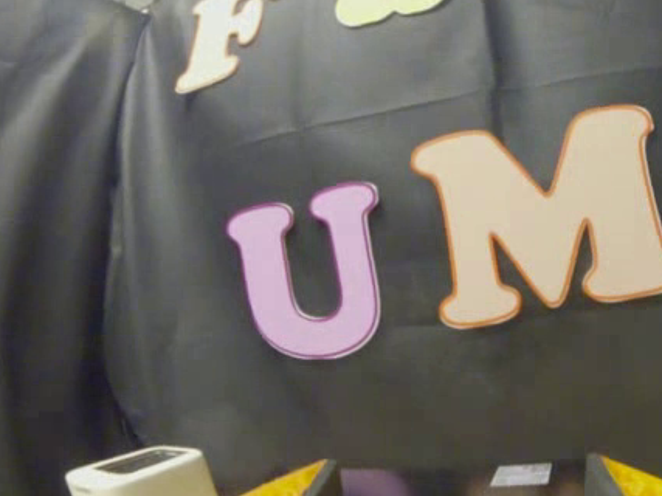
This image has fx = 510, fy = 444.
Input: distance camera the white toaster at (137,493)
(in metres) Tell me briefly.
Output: I'd say 0.556 m.
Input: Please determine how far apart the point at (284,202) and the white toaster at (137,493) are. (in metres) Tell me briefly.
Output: About 0.578 m.
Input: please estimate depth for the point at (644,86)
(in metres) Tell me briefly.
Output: It's about 0.611 m away.
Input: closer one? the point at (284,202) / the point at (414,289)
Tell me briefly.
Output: The point at (414,289).
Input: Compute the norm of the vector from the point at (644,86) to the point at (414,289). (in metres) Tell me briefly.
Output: They're about 0.498 m apart.
